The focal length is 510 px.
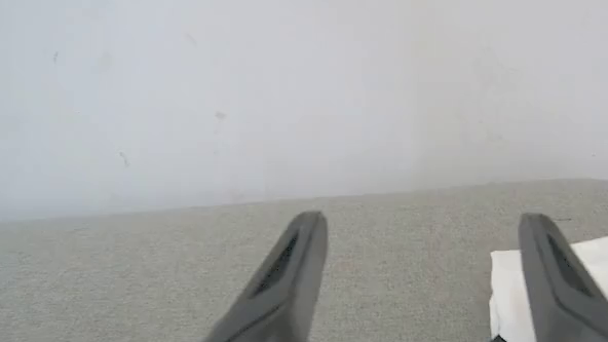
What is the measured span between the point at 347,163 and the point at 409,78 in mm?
133

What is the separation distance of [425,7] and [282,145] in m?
0.230

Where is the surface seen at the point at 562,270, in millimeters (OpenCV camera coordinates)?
(45, 18, 82)

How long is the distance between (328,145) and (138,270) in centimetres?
26.0

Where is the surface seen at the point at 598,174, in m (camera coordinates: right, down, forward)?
(0.363, 0.005, 0.567)

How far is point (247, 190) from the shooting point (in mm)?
656

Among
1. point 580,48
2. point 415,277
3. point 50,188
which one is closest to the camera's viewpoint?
point 415,277

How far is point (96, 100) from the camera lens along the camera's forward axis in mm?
616

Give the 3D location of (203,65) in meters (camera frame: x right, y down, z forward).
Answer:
(-0.103, -0.113, 0.572)

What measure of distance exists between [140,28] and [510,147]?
1.392 ft

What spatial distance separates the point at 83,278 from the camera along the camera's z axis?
42.3 centimetres

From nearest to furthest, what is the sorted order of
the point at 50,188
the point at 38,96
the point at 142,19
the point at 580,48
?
the point at 580,48 < the point at 142,19 < the point at 38,96 < the point at 50,188

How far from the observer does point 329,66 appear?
1.802ft

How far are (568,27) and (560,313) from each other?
0.500m

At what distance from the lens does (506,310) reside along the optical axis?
0.271 metres

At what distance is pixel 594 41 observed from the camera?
1.584 ft

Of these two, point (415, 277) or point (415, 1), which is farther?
point (415, 1)

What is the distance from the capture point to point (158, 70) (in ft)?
1.913

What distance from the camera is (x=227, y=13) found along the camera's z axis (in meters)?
0.536

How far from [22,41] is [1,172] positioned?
18.3cm

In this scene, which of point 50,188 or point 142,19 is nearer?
point 142,19

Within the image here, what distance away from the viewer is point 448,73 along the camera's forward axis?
0.530 metres

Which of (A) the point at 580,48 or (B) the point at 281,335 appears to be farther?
(A) the point at 580,48
